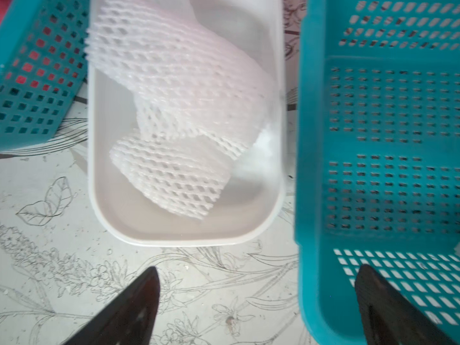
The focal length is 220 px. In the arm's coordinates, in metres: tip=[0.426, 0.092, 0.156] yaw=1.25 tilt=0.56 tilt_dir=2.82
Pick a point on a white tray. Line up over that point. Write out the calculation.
White tray: at (188, 238)
Going straight down, the gripper lands at: (259, 234)
Gap right in the image: about -0.057 m
Gap up in the image: about -0.004 m
Image right, in the arm's axes = (cos(yaw), sin(yaw)) = (cos(1.25), sin(1.25)) = (0.315, 0.949)
Image up, in the arm's axes = (-sin(yaw), cos(yaw)) = (-0.949, 0.315)
Move = gap right * image right + gap up * image up = -0.057 * (0.315, 0.949) + (-0.004) * (-0.949, 0.315) = (-0.014, -0.055) m
Target = tip + move = (0.426, 0.092) + (-0.014, -0.055) = (0.412, 0.037) m
Distance to move = sqrt((-0.014)^2 + (-0.055)^2) = 0.057 m
Lined up before the move (within 0.02 m)? 0.057 >= 0.02, so no
